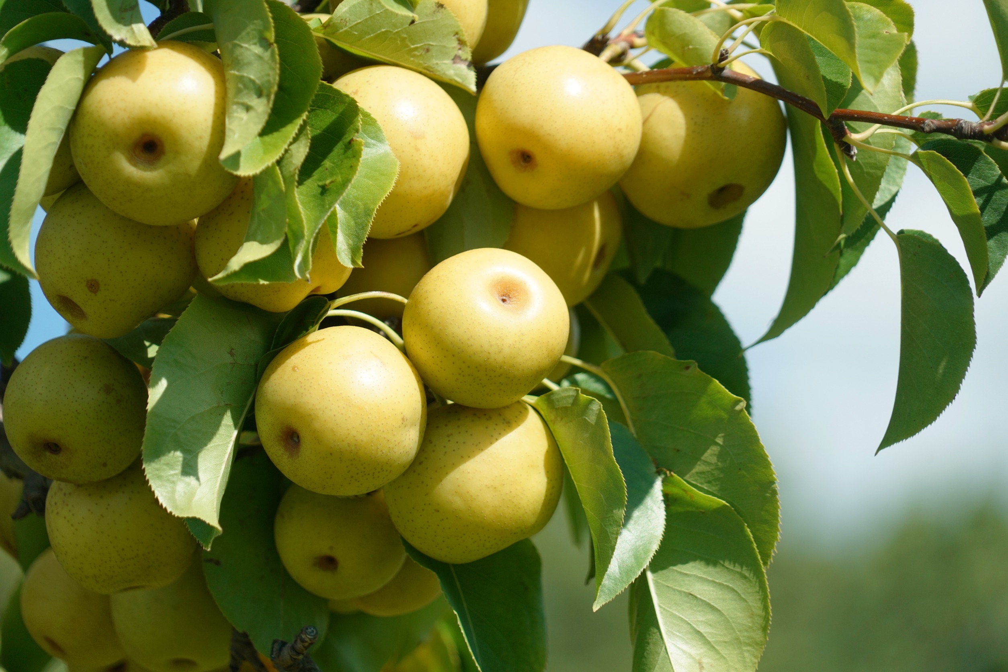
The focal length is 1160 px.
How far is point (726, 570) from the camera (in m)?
0.481
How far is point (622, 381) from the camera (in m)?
0.522
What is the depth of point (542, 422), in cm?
48.4
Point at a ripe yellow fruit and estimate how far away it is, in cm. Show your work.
Position in the image: (154, 134)
Endpoints: (152, 223), (160, 43)
Size in the image = sqrt((160 - 152)**2 + (223 - 43)**2) = 180 px
True size ~ 6.4 cm
Distance = focal length * true size / size in the image = 1160 * 6.4 / 180 = 41.2 cm
